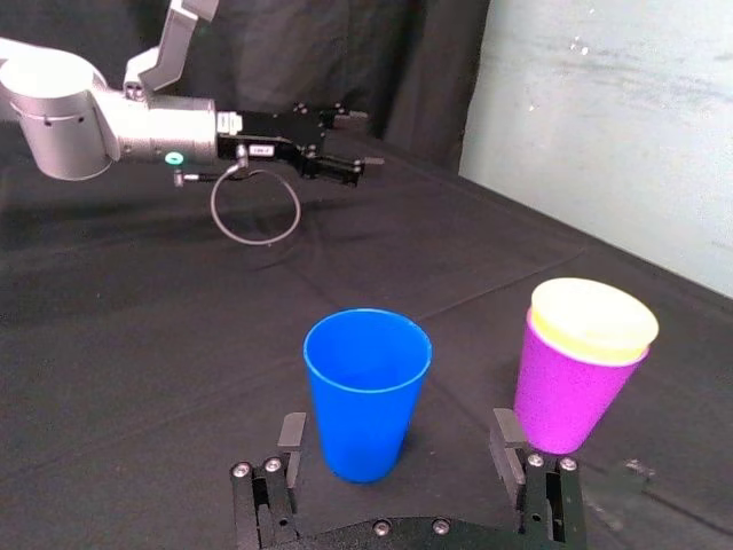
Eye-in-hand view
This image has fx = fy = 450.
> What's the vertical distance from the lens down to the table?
0.230 metres
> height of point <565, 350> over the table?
0.083 metres
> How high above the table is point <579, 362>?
0.081 metres
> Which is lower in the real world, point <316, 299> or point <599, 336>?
Point <316, 299>
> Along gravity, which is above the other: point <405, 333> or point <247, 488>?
Point <247, 488>
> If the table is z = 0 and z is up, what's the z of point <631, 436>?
0.000 metres
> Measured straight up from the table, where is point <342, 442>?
0.038 metres
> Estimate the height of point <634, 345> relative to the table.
0.093 metres
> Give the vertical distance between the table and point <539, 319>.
0.087 metres
